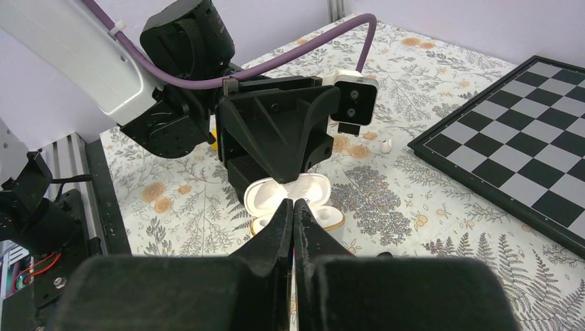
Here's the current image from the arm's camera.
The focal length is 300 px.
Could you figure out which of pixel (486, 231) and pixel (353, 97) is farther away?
Pixel (486, 231)

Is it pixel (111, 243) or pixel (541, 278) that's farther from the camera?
Pixel (111, 243)

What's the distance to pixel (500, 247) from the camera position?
32.2 centimetres

